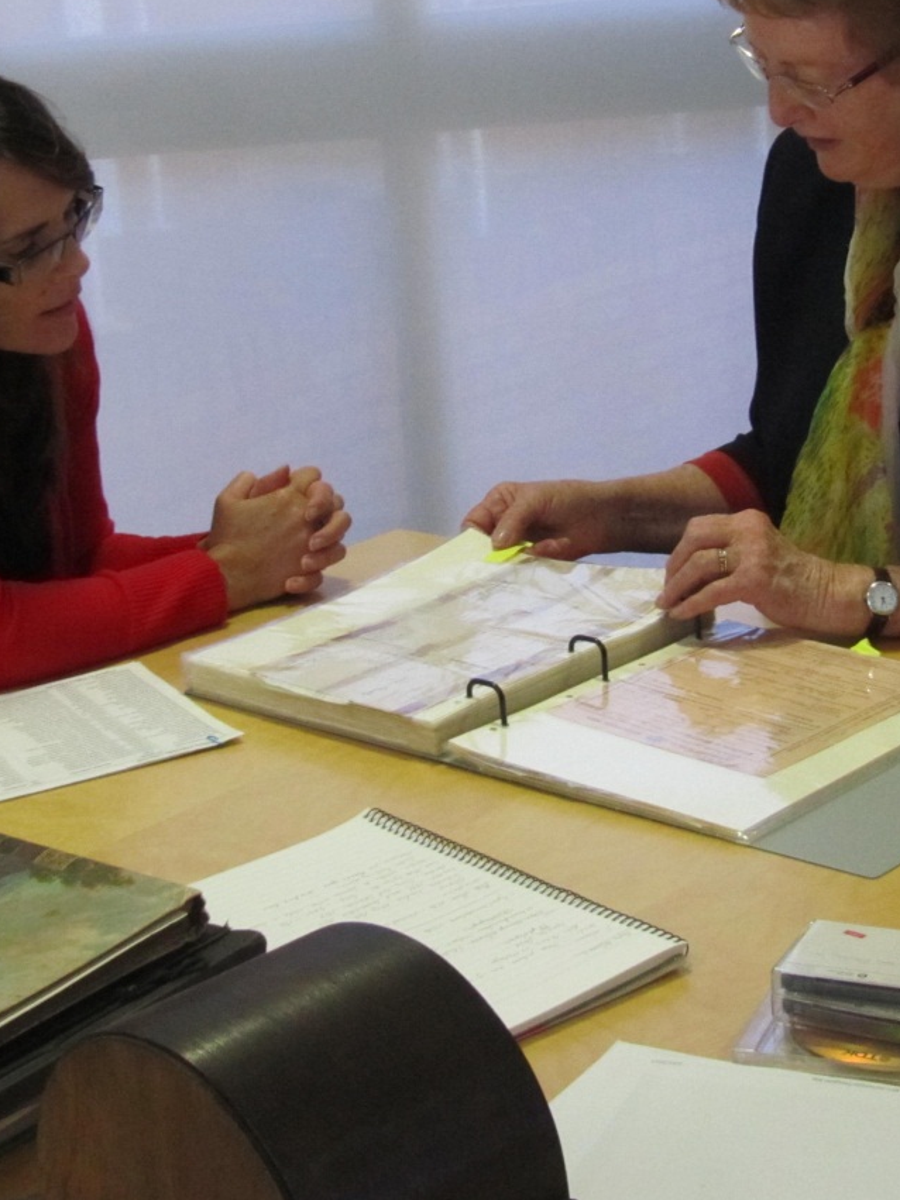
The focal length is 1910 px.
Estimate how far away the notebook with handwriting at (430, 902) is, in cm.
119.6
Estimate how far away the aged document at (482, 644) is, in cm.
169.7
